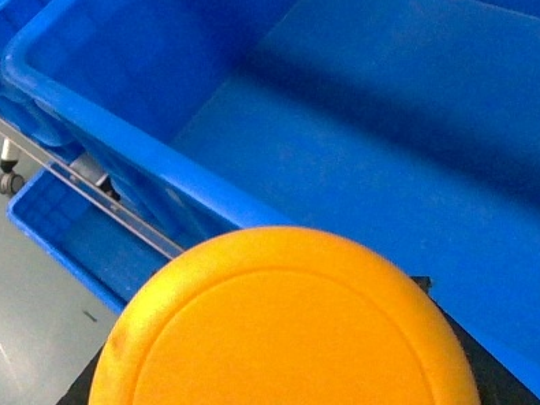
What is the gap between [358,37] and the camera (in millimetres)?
469

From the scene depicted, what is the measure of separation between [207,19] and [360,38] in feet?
0.435

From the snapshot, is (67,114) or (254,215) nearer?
(254,215)

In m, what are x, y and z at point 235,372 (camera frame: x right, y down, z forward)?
(-0.004, 0.020, 0.064)

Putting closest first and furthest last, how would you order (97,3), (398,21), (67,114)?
1. (67,114)
2. (97,3)
3. (398,21)

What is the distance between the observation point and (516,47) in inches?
16.78

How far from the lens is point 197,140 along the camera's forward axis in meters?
0.457

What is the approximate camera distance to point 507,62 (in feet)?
1.388

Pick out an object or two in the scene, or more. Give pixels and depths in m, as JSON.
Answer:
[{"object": "yellow button", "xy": [286, 371], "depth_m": 0.065}]

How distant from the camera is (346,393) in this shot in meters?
0.064

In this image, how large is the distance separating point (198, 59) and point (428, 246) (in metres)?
0.232

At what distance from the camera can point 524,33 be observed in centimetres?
42.9

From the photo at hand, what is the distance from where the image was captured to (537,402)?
7.3 centimetres

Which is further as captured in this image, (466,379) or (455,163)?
(455,163)

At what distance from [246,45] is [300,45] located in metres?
0.048

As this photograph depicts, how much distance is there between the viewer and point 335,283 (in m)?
0.067

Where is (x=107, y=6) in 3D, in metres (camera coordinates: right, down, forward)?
(-0.108, -0.130, 0.351)
